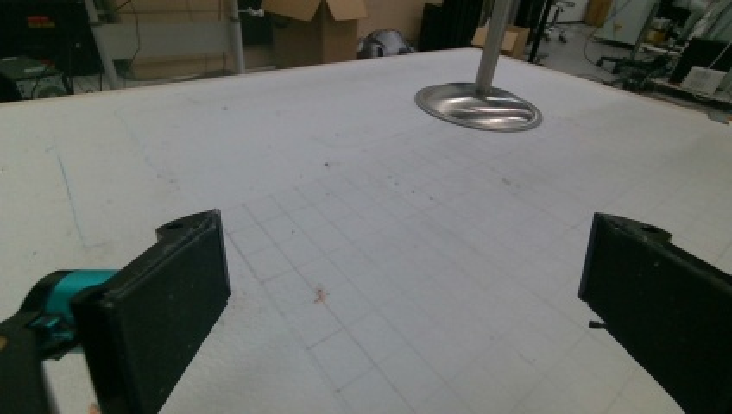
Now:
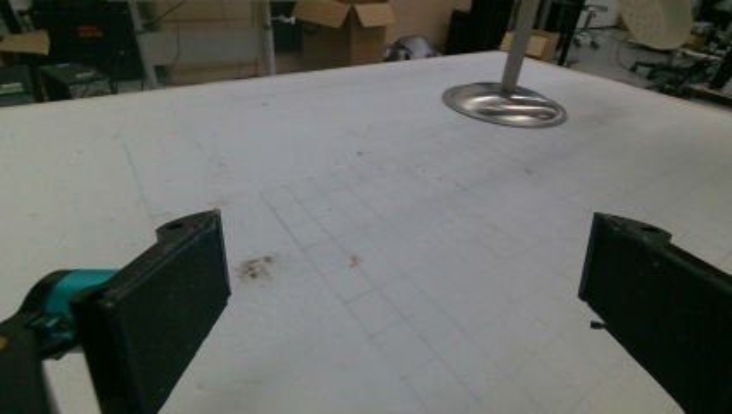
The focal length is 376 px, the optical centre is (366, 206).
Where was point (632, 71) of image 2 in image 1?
[598, 66]
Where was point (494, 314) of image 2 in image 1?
[475, 354]
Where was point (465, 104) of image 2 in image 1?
[439, 106]
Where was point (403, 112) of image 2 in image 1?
[374, 116]
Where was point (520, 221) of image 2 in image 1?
[499, 239]
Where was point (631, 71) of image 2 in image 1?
[597, 66]
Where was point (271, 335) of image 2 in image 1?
[221, 396]
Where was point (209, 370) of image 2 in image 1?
out of view
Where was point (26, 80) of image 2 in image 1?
out of view
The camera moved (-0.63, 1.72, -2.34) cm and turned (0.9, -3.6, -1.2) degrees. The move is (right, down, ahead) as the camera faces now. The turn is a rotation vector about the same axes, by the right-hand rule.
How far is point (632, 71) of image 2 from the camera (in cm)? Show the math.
Same point in image 1: (598, 66)
Lens distortion: small
Without the rotation = (598, 66) rotated by (-0.9, 3.6, 1.2) degrees = (633, 72)
Shift in x = 633 − 632 = 1 px, too small to triangulate
Estimated depth ≈ 319.7 cm
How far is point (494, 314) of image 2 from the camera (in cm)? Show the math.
Same point in image 1: (475, 354)
Lens distortion: small
Without the rotation = (475, 354) rotated by (-0.9, 3.6, 1.2) degrees = (499, 367)
Shift in y = 367 − 314 = 53 px
Pixels from centre = 367 − 206 = 161 px
Depth = (focal length × move down − pixels from centre × move ahead) ÷ shift = (376 × 1.72 − 161 × (-2.34)) ÷ 53 = (646.72 − (-376.74)) ÷ 53 = 1023.46 ÷ 53 = 19.3 cm
